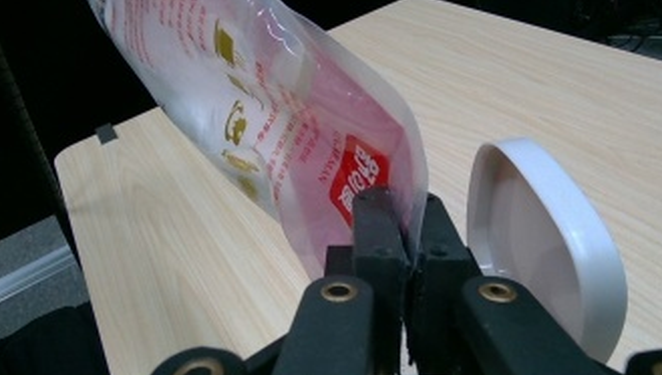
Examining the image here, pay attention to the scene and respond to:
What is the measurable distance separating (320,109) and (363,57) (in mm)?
481

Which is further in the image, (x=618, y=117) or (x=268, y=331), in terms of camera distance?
(x=618, y=117)

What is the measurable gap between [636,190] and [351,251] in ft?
1.113

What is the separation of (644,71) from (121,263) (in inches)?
21.90

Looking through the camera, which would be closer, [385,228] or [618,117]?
[385,228]

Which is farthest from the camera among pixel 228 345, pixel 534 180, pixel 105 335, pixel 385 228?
pixel 105 335

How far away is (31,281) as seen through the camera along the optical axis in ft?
4.126

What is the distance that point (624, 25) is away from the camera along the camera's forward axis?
1664 mm

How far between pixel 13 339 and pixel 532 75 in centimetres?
61.1

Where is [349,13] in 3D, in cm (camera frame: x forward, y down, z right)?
(147.1, -58.3, 6.2)

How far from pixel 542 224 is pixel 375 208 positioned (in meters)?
0.066

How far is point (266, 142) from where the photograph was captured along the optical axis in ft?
0.549

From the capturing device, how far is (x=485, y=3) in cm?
151.7

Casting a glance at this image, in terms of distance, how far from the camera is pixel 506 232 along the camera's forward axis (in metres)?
0.166

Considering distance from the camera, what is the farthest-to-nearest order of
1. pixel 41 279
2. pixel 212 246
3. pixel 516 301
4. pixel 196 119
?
pixel 41 279
pixel 212 246
pixel 196 119
pixel 516 301

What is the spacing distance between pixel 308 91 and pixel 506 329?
96 millimetres

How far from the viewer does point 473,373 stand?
0.233 ft

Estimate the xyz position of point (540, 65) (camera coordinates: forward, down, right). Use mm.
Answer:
(495, -141, 243)

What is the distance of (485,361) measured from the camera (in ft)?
0.198

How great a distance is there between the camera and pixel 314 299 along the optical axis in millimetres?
69

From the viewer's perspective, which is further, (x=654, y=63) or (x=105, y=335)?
(x=654, y=63)

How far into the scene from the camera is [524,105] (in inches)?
17.52

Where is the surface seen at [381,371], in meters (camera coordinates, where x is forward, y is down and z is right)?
(0.083, 0.035, 0.010)
